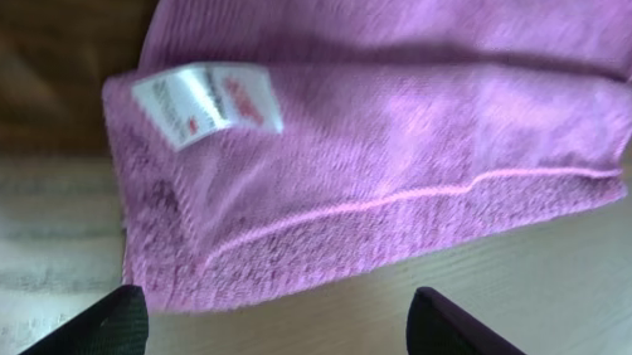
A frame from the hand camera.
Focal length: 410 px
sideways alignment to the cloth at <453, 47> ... right: 7.8 cm
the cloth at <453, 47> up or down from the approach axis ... up
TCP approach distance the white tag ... 3.9 cm
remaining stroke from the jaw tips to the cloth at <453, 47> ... 11.0 cm
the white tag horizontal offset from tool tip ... left: 1.9 cm
